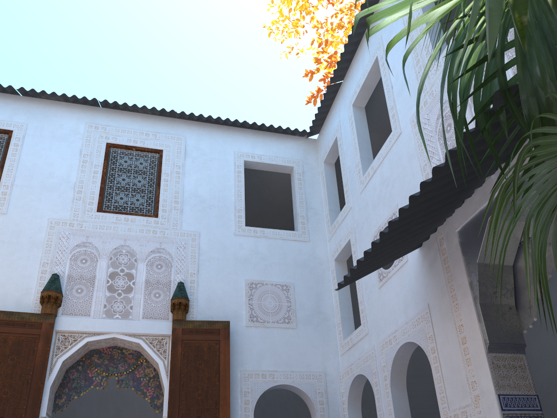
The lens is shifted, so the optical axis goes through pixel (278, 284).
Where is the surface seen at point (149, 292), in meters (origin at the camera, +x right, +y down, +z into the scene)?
(-1.33, 0.08, 4.91)

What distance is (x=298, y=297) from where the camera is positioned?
5325 mm

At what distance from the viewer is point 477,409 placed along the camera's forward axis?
9.49 ft

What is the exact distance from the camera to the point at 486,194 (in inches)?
115

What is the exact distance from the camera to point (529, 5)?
5.52 ft

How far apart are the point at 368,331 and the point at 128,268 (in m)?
2.53

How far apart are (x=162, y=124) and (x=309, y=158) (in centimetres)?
191

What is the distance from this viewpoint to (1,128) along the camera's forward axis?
5.31 metres

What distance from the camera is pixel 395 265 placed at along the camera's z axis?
403 cm

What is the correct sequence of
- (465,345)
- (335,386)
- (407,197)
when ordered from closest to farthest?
(465,345), (407,197), (335,386)

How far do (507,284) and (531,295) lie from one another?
0.16 m

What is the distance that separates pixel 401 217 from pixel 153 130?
4.25 m

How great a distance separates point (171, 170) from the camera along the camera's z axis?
5.63 meters

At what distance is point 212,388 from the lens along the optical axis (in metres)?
4.54

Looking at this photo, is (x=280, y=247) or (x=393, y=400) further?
(x=280, y=247)

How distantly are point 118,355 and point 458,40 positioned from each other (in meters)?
4.17

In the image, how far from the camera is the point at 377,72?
15.9ft

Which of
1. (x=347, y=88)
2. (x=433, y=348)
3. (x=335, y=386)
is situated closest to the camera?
(x=433, y=348)

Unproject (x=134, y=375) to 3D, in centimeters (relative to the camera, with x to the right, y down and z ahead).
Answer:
(-145, 91, 480)

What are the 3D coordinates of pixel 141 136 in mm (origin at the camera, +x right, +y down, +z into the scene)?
(-1646, -1773, 5733)

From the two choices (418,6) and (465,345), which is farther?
(465,345)

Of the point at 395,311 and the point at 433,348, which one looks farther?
the point at 395,311

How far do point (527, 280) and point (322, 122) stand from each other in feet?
16.9
